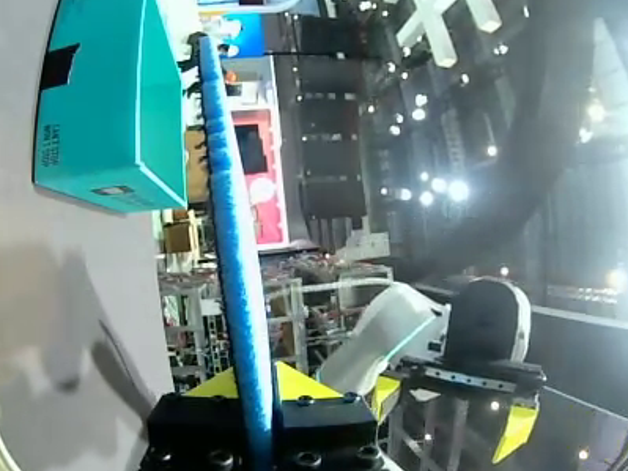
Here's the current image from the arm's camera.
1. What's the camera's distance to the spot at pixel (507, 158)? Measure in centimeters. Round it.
454
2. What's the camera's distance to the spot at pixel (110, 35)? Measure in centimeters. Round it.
30
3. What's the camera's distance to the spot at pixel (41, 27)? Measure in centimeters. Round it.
25
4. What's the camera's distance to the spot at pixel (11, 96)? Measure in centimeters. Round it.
22
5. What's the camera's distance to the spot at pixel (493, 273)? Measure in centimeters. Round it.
495
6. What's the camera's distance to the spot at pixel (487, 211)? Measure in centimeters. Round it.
503
